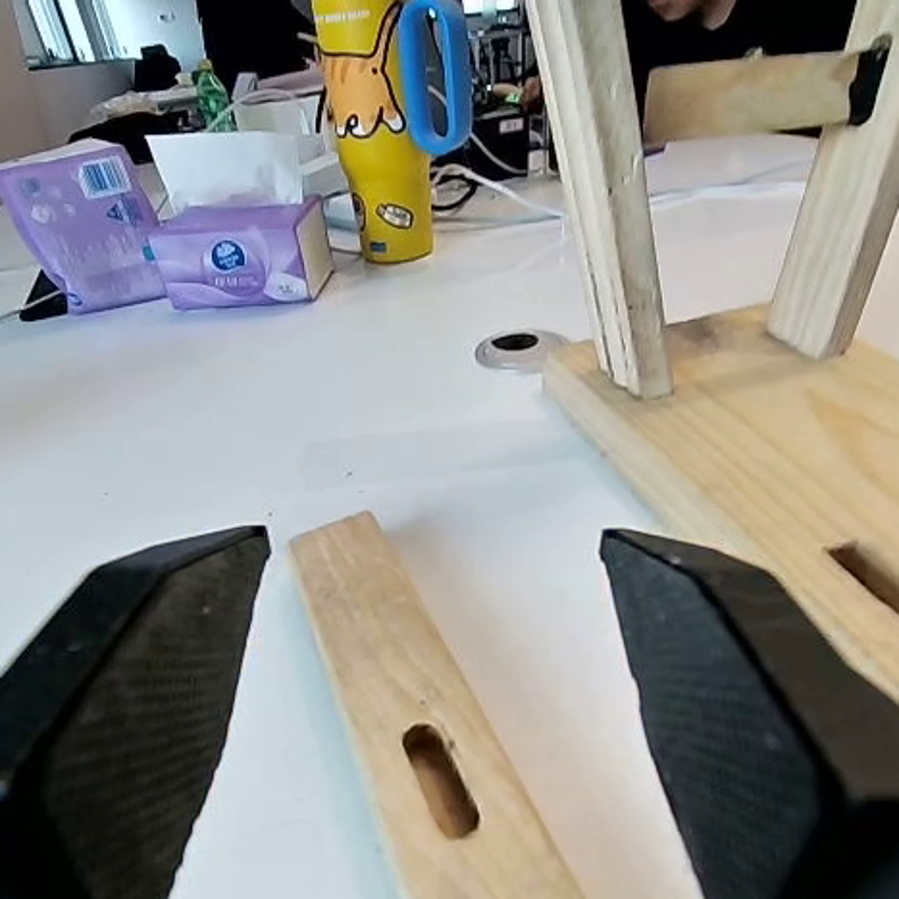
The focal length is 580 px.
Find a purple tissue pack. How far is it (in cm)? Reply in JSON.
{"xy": [76, 201], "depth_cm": 44.6}
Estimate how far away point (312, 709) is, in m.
0.175
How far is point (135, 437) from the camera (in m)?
0.317
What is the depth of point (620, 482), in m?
0.244
